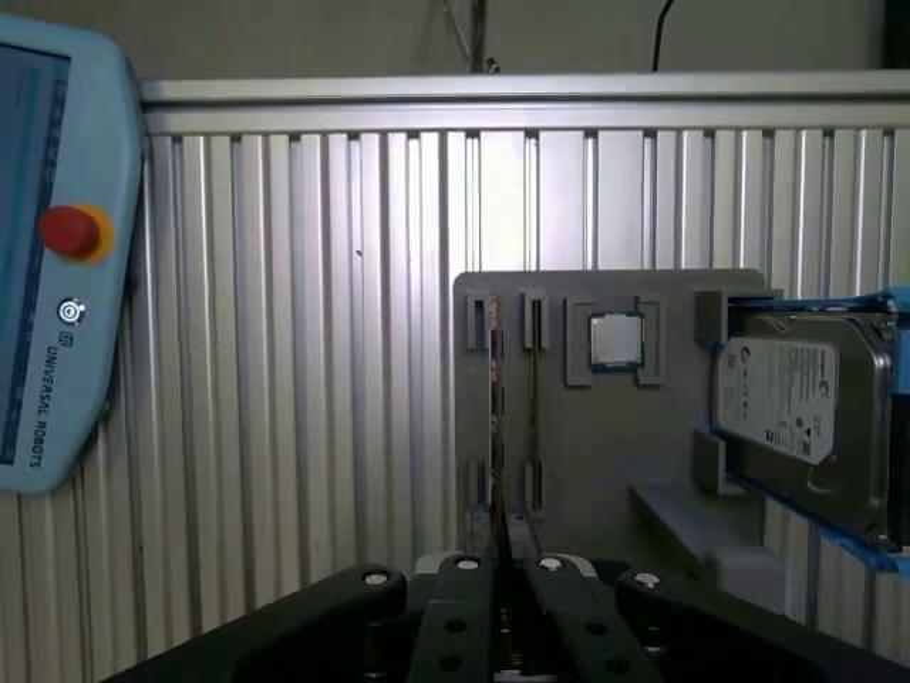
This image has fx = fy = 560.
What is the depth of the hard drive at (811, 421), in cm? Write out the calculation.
Physical span ≈ 10.5 cm
Edges: (811, 302), (811, 517)
Span in the image = 517 − 302 = 215 px
Depth = focal length × physical span / span in the image = 560 × 10.5 / 215 = 27.3 cm
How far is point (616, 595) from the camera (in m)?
0.104
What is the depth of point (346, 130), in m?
0.372
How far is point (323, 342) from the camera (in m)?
0.382
